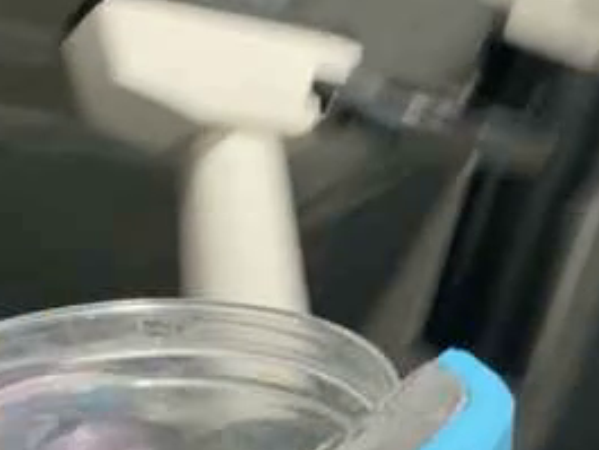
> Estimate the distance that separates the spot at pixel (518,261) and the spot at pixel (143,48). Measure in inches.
8.4
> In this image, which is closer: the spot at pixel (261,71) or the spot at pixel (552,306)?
spot at pixel (552,306)
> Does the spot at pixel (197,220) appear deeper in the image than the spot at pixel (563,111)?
Yes
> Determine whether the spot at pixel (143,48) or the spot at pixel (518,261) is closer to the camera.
spot at pixel (518,261)
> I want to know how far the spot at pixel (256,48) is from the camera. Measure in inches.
19.2
